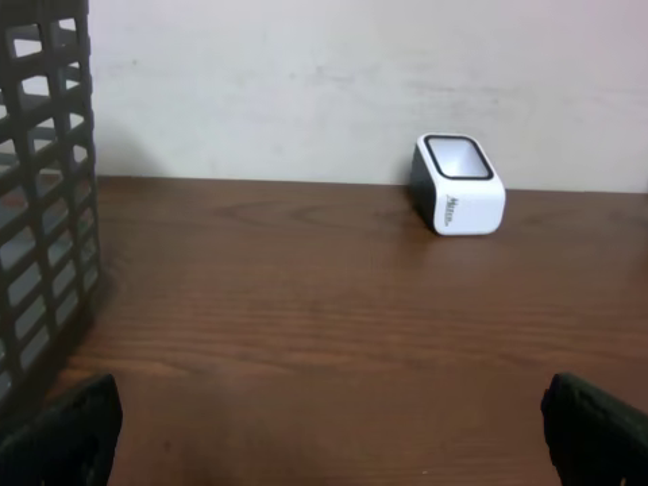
**Say which is more distant from the camera: the spot at (258, 327) or the spot at (378, 289). Answer in a sentence.**
The spot at (378, 289) lies farther out.

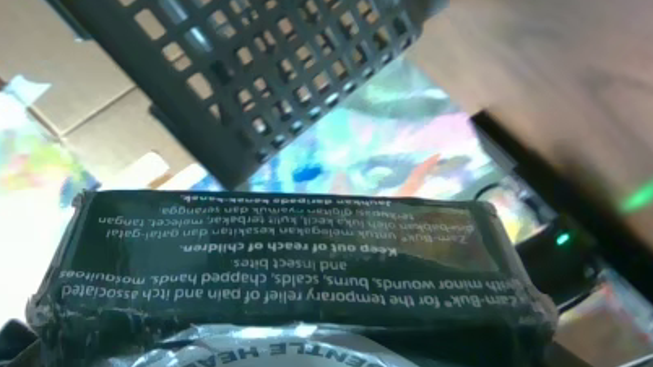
**Say which is more distant from the camera: the spot at (25, 106) or the spot at (83, 325). Answer in a sentence.**
The spot at (25, 106) lies farther out.

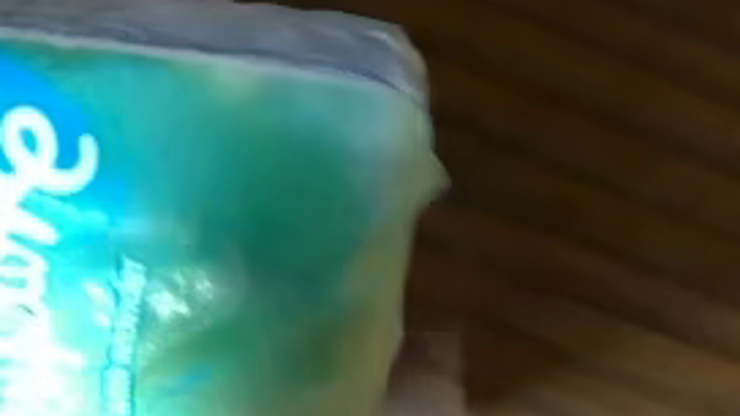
**Say which is more distant from the camera: the spot at (82, 284) or the spot at (632, 273). Answer in a sentence.**
The spot at (632, 273) lies farther out.

